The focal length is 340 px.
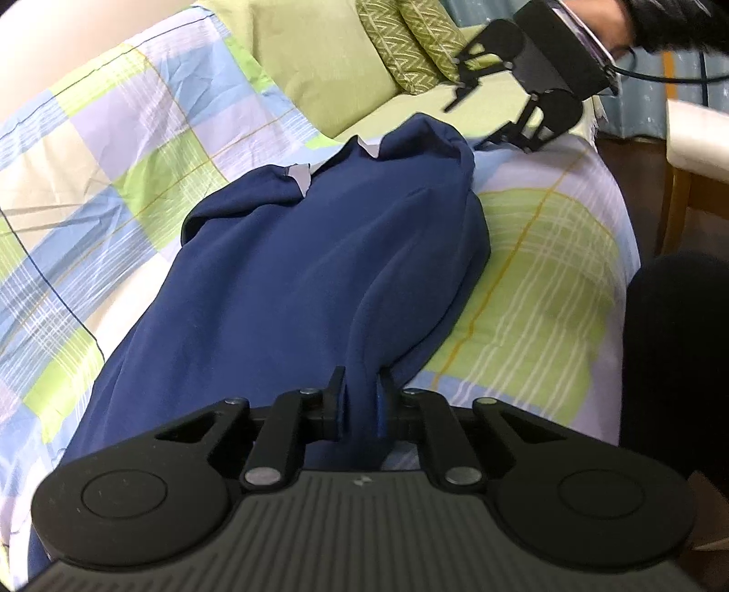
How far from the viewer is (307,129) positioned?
60.7 cm

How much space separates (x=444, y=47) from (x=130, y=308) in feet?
3.05

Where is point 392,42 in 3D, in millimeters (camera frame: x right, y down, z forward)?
(73, -692, 764)

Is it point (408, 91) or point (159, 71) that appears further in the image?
point (408, 91)

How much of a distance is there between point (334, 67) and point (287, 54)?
144 millimetres

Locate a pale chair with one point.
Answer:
(697, 136)

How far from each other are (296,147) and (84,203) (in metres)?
0.39

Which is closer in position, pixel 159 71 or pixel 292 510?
pixel 292 510

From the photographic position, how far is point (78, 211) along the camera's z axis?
1.174ft

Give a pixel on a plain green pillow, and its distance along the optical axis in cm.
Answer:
[318,59], 65.2 cm

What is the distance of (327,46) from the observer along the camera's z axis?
2.176 feet

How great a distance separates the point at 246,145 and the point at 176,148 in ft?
0.43

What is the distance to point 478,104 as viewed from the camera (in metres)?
0.66

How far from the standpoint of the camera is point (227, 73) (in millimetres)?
491

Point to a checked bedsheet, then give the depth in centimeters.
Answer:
(136, 150), 41.1 centimeters

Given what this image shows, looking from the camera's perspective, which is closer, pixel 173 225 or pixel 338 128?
pixel 173 225

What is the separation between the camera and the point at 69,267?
14.10 inches

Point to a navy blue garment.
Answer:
(296,283)

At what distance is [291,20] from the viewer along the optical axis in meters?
0.57

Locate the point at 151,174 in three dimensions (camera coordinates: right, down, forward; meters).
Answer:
(-0.332, -0.188, 0.441)

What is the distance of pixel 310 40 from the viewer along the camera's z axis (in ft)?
2.04
